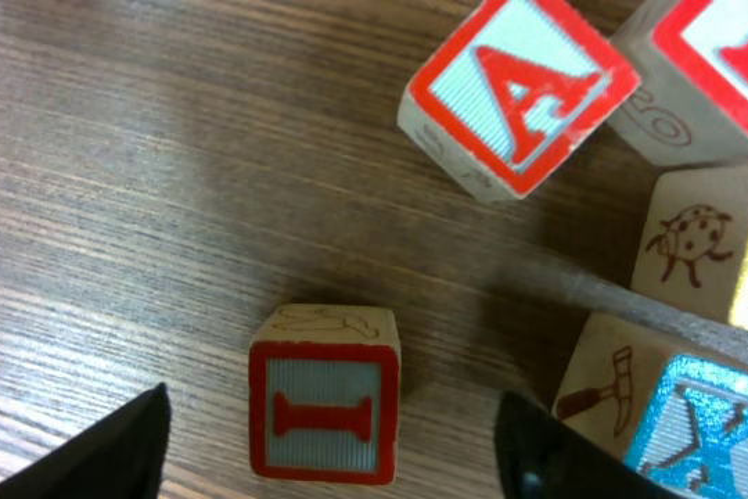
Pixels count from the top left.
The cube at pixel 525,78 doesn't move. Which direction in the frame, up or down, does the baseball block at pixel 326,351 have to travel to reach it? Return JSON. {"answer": "up"}
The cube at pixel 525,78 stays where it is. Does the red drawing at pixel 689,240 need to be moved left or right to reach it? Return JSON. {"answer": "left"}
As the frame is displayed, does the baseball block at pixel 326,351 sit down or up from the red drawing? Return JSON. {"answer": "down"}
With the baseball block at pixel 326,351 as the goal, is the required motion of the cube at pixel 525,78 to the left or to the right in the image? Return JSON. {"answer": "left"}
